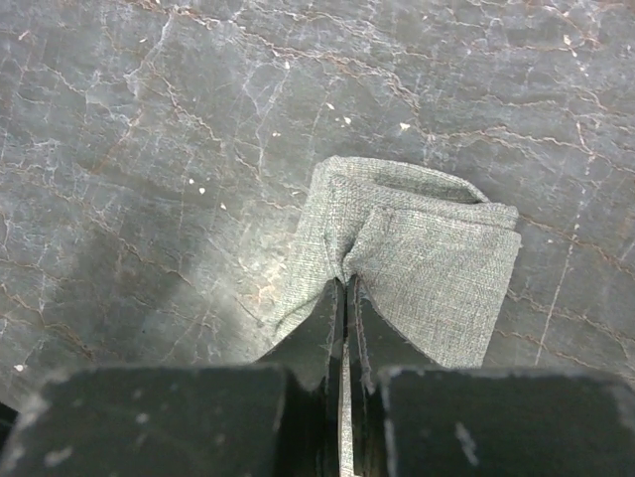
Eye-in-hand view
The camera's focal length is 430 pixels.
Q: How much further from the camera does the surface at column 593, row 298 appear to be than the surface at column 168, row 416 (cm)?
A: 13.5 cm.
Q: How far is the surface at column 470, row 225 from where the picture was taken (cm)?
A: 16.1 cm.
Q: If I'm looking through this camera, how far away is the surface at column 54, row 303 (cm)?
A: 22.8 cm.
Q: Please report the distance between the lens and the surface at column 146, row 95. Measure in cm.
A: 22.3 cm.
